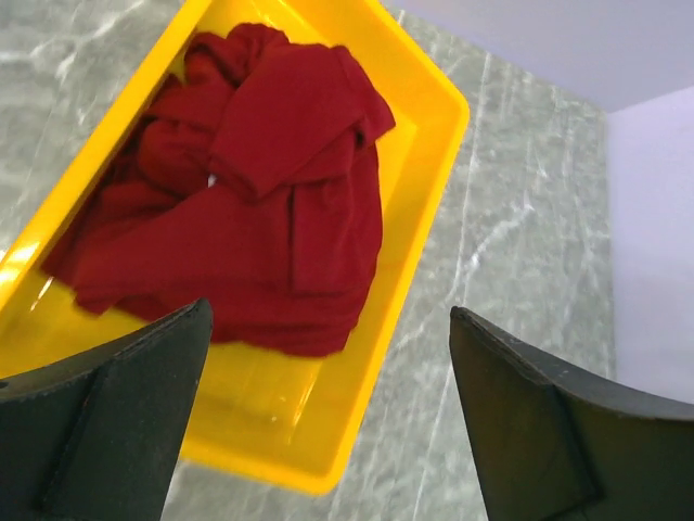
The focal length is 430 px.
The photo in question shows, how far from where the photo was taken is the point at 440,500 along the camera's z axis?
0.453 meters

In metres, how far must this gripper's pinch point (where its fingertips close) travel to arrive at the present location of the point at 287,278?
0.145

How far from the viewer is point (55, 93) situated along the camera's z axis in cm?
27.1

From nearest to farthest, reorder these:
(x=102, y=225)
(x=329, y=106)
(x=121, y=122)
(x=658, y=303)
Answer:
(x=121, y=122) → (x=102, y=225) → (x=329, y=106) → (x=658, y=303)

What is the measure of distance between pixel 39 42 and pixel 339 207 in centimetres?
22.0

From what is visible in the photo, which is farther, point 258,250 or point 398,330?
point 398,330

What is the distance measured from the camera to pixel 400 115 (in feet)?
1.445

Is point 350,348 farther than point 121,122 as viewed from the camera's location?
Yes

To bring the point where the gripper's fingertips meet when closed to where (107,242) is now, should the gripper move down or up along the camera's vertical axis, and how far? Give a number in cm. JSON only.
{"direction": "up", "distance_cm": 3.0}

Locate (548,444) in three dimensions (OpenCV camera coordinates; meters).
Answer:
(0.037, 0.033, 0.077)

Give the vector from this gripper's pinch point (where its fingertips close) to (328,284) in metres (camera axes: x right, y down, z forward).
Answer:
(-0.006, -0.003, 0.148)

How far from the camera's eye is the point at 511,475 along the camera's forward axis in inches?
3.66

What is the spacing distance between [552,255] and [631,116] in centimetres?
33.1

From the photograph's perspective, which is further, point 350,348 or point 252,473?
point 350,348

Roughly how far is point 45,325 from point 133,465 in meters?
0.215

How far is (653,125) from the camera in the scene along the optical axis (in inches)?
27.47

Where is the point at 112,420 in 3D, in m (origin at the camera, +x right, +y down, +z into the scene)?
(-0.049, 0.033, 0.088)

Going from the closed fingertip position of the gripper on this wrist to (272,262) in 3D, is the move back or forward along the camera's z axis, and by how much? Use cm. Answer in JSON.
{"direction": "forward", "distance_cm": 13.6}

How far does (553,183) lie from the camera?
619 millimetres

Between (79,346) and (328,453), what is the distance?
0.613ft

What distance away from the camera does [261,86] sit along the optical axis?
28.1 centimetres

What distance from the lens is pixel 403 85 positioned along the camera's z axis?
0.408m

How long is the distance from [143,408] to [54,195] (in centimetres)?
16.9

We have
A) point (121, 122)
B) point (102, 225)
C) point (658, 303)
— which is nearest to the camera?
point (121, 122)

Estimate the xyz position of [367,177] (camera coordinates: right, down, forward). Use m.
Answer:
(0.018, -0.070, 0.347)

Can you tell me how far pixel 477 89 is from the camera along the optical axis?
1.724ft

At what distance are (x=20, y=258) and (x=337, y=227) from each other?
0.614 feet
